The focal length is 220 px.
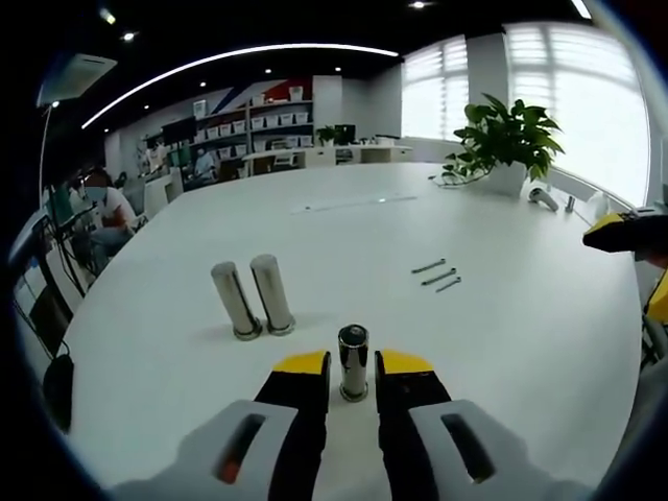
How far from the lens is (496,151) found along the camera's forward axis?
0.535m

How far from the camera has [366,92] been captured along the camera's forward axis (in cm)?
459.8

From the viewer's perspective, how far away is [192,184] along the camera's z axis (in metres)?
3.208

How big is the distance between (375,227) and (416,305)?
0.595 feet

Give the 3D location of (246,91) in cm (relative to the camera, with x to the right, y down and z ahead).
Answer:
(-250.4, -402.1, 390.3)

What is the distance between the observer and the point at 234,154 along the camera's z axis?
4242 mm

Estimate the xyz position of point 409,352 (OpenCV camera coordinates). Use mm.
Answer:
(46, 74, 150)

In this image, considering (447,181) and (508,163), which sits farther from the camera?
(447,181)

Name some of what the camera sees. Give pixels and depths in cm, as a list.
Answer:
- cotter pins (438,278): 22.8 cm

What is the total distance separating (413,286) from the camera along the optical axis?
218 mm

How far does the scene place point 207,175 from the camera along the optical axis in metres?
3.477

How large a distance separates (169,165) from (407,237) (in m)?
4.436

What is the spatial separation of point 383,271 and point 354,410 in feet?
0.512

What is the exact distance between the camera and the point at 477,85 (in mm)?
1844

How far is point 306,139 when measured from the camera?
4707 mm

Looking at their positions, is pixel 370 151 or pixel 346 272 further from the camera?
pixel 370 151

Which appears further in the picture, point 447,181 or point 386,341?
point 447,181

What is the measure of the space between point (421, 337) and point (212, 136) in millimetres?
5619
